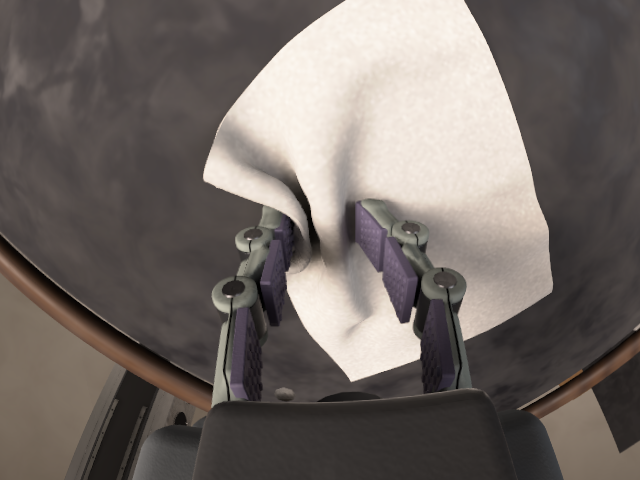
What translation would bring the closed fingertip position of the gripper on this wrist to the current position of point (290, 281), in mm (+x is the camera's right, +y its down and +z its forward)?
(-22, 24, 35)

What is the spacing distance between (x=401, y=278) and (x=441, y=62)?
0.293ft

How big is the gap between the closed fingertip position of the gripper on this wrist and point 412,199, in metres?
0.043

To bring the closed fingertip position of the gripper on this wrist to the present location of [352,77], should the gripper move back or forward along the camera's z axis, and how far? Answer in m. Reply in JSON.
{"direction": "back", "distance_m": 0.029}

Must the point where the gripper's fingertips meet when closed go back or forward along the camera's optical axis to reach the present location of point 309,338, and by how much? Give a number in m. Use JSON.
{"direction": "forward", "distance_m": 0.066}

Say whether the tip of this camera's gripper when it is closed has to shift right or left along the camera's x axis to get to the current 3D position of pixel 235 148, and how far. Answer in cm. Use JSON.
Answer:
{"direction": "left", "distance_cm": 4.1}

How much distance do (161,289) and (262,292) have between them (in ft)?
0.396

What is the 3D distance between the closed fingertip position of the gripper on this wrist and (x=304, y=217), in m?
0.016

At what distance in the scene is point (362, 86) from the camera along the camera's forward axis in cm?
11.4

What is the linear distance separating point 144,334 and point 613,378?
42.62 inches

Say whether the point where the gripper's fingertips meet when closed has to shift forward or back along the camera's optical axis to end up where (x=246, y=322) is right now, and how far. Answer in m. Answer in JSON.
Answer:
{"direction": "back", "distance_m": 0.054}

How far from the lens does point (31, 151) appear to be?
133 mm

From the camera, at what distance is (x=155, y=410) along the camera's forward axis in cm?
51.8

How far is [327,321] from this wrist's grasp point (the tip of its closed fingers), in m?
0.058

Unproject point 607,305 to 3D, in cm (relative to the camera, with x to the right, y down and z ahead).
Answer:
(24.9, 5.7, 19.0)

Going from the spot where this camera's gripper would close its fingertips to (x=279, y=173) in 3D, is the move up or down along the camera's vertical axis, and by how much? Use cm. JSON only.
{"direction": "up", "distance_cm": 2.9}

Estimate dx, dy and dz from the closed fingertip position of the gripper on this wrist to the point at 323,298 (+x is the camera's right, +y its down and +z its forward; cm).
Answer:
(-0.4, 3.1, 2.3)

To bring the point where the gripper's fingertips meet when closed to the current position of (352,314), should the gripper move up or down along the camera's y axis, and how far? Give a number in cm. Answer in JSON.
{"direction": "down", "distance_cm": 4.2}

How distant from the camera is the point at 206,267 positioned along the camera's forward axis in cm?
17.5

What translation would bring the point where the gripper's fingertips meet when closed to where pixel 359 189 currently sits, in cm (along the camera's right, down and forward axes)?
(1.2, -2.3, 0.5)
